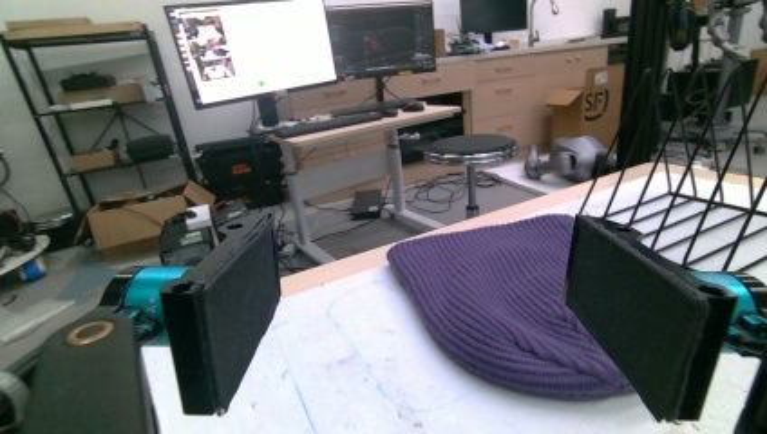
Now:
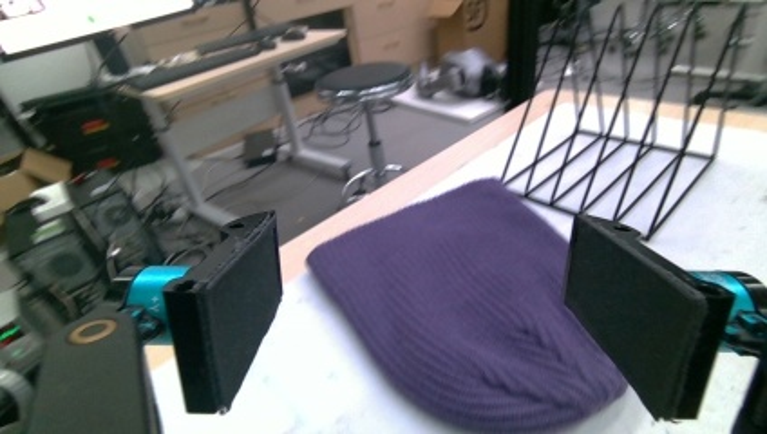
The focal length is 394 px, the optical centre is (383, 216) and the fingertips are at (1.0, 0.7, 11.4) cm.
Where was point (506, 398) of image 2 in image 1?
[533, 359]
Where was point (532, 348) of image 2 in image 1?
[568, 331]
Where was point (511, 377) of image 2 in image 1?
[541, 345]
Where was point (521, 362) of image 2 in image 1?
[555, 339]
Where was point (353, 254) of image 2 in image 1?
[427, 252]
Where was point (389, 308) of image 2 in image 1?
[448, 289]
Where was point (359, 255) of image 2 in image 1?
[431, 253]
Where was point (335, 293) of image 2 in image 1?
[405, 275]
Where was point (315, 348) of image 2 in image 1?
[380, 312]
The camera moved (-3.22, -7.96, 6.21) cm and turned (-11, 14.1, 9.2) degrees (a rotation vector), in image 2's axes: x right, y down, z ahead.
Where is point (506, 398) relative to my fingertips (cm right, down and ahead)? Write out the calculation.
Same point in image 1: (533, 359)
Lens distortion: small
Corrected for the turn = (533, 359) rotated by (11, -14.1, -9.2) degrees = (438, 256)
Disparity in y = 256 - 398 = -142 px
Pixels from centre = 256 - 216 = 40 px
Depth = (focal length * move down - pixels from centre * move ahead) / disparity = (394 * (-7.96) - 40 * 6.21) / (-142) = (-3136.24 - 248.4) / (-142) = -3384.64 / (-142) = 23.8 cm
Right of the camera ~ 7.5 cm
Down from the camera ~ 11.2 cm
From the fingertips = (right, down, depth) - fingertips = (7.5, 11.2, 23.8) - (1.0, 0.7, 11.4) = (6.5, 10.5, 12.4) cm
Is that point where the fingertips would close? no
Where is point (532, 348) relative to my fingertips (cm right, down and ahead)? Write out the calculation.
Same point in image 1: (568, 331)
Lens distortion: small
Corrected for the turn = (568, 331) rotated by (11, -14.1, -9.2) degrees = (465, 226)
Disparity in y = 226 - 348 = -122 px
Pixels from centre = 226 - 216 = 10 px
Depth = (focal length * move down - pixels from centre * move ahead) / disparity = (394 * (-7.96) - 10 * 6.21) / (-122) = (-3136.24 - 62.1) / (-122) = -3198.34 / (-122) = 26.2 cm
Right of the camera = (x - centre x) * depth / focal length = (532 - 383) * 26.2 / 394 = 9.9 cm
Down from the camera = (y - centre y) * depth / focal length = (348 - 216) * 26.2 / 394 = 8.8 cm
From the fingertips = (right, down, depth) - fingertips = (9.9, 8.8, 26.2) - (1.0, 0.7, 11.4) = (8.9, 8.1, 14.8) cm
Is that point where the fingertips would close? no
